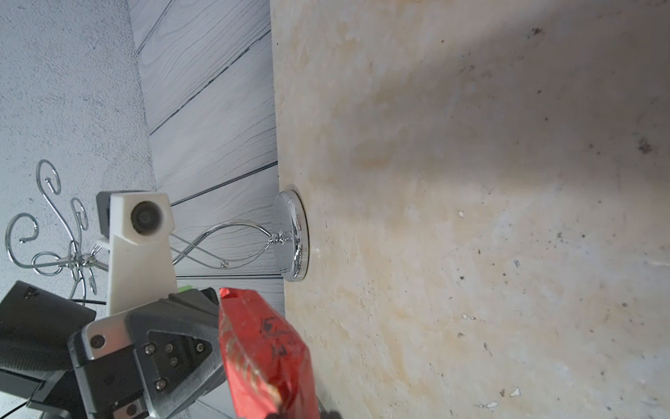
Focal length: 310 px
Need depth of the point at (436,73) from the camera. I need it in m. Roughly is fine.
0.23
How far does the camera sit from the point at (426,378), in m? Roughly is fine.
0.25
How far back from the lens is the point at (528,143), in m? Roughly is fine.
0.17
